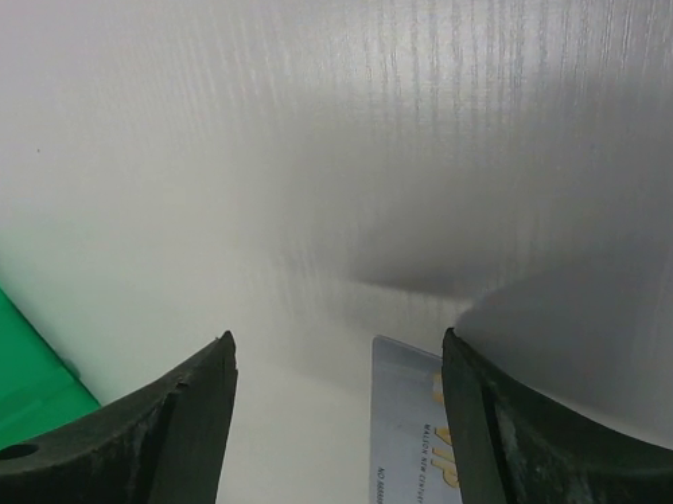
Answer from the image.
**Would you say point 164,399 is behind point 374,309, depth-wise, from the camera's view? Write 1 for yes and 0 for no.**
0

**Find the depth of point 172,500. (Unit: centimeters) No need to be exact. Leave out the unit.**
9

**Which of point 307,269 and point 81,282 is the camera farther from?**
point 81,282

